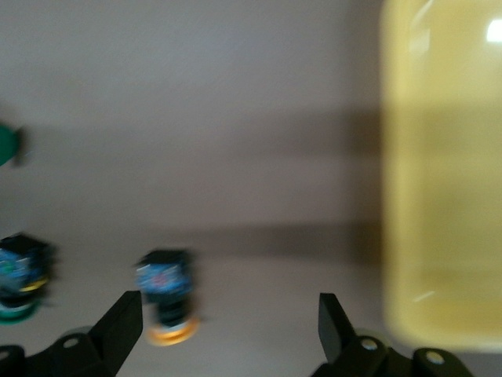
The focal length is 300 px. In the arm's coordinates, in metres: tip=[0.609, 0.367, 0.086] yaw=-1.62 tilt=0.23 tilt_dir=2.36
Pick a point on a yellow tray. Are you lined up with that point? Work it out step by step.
Yellow tray: pixel (441, 45)
Going straight down, the gripper lands at: (255, 231)
Error right in the picture ≈ 0.119 m
Error up in the picture ≈ 0.136 m
Picture right, in the arm's axes = (cos(yaw), sin(yaw)) = (cos(-1.62), sin(-1.62)) = (-0.049, -0.999)
Picture up, in the arm's axes = (-sin(yaw), cos(yaw)) = (0.999, -0.049)
Move = error right × picture right + error up × picture up = 0.119 × (-0.049, -0.999) + 0.136 × (0.999, -0.049) = (0.130, -0.126) m
Target = tip + move = (0.609, 0.367) + (0.130, -0.126) = (0.739, 0.241) m
Length of the move = √(0.130² + (-0.126)²) = 0.181 m
Lined up (within 0.02 m)? 0.181 ≥ 0.02, so no
